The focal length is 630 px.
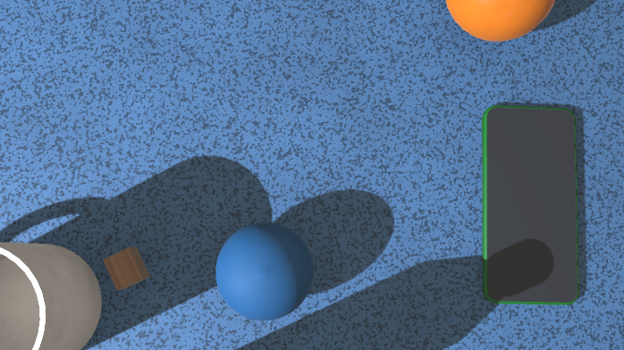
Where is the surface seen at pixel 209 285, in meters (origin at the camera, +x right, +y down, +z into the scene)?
(-0.075, 0.081, 0.463)

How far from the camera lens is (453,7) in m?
0.453

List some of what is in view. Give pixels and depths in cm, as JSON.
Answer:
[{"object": "phone", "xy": [529, 205], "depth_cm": 46.9}, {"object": "ball", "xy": [265, 271], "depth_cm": 39.9}, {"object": "block", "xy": [126, 268], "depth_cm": 44.1}]

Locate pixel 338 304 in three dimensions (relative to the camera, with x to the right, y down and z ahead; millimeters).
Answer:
(20, 96, 464)

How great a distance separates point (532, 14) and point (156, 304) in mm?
339

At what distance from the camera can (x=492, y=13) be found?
0.432 m

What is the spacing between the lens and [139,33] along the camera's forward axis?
48.5 cm

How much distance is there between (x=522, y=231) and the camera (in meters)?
0.466

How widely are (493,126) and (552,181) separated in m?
0.062

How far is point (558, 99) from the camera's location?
0.488m

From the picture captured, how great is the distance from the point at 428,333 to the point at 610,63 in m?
0.259

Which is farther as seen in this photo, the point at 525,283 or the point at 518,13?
the point at 525,283

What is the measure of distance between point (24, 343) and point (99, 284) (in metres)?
0.063

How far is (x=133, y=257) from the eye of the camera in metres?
0.442

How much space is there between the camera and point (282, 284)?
1.318 ft

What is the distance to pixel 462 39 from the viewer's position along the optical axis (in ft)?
1.613
